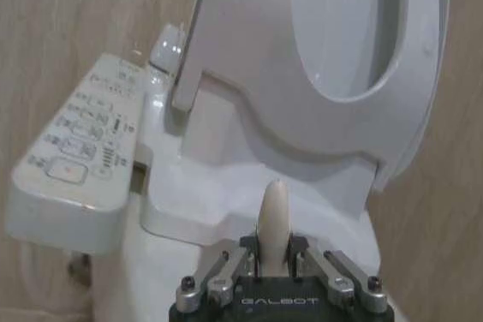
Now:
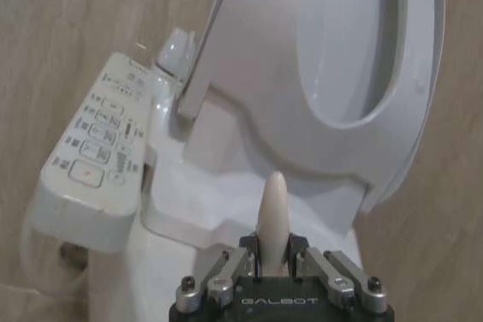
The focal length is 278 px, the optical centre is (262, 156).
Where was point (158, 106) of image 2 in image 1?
[152, 103]
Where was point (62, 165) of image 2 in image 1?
[38, 163]
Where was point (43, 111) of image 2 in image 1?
[40, 129]
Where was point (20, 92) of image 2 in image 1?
[16, 111]
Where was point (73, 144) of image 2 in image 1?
[53, 142]
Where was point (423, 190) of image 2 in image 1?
[437, 163]
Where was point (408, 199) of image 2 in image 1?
[421, 175]
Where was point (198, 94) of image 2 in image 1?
[191, 83]
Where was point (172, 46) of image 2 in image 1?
[165, 43]
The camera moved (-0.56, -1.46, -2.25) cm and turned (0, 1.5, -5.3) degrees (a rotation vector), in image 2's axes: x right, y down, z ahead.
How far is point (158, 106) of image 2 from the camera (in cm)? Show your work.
In image 1: (152, 103)
Lens distortion: small, but non-square pixels can throw off triangulation
Depth by eye ≈ 37.2 cm
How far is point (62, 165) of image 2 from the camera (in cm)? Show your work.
In image 1: (38, 163)
Lens distortion: small
Without the rotation = (38, 163) rotated by (0, -1.5, 5.3) degrees = (26, 142)
Parallax in x = 26 - 62 = -36 px
Pixels from centre = 26 - 262 = -236 px
Depth = (focal length * move right - pixels from centre * move ahead) / parallax = (278 * (-0.56) - (-236) * (-2.25)) / (-36) = (-155.68 - 531) / (-36) = -686.68 / (-36) = 19.1 cm
